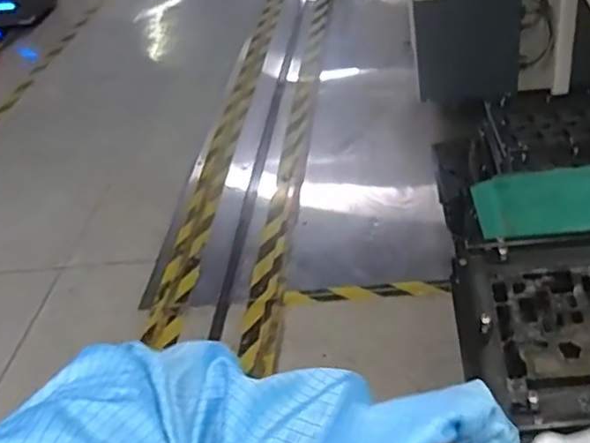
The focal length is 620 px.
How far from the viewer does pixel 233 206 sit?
198.2 cm

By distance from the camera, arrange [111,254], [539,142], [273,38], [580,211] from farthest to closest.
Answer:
[273,38], [111,254], [539,142], [580,211]

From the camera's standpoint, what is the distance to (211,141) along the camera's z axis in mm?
2291

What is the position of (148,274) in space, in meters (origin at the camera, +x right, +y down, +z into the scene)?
(-0.388, 0.151, 1.864)

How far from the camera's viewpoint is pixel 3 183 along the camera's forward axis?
2.195m

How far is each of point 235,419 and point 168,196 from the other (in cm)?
185.8

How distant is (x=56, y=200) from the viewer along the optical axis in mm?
2108

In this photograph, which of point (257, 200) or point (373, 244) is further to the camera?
point (257, 200)

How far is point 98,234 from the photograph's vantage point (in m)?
1.994

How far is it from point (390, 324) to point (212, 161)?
38.72 inches

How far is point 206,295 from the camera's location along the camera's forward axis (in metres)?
1.717

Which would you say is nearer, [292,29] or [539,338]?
[539,338]

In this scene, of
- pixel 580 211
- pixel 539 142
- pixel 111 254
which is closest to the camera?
pixel 580 211

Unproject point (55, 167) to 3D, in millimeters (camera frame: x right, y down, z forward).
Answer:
(-731, -165, 2210)

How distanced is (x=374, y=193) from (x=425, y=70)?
0.478 metres

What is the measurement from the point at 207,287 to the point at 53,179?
2.432 feet

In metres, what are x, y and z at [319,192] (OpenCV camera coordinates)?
(0.096, -0.095, 2.147)

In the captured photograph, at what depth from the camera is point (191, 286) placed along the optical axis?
1745 millimetres

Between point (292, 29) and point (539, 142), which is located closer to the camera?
point (539, 142)

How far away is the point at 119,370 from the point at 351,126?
6.384 ft

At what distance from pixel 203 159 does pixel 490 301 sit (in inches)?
71.49

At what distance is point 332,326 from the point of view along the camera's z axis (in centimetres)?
150.5

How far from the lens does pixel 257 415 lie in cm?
27.9
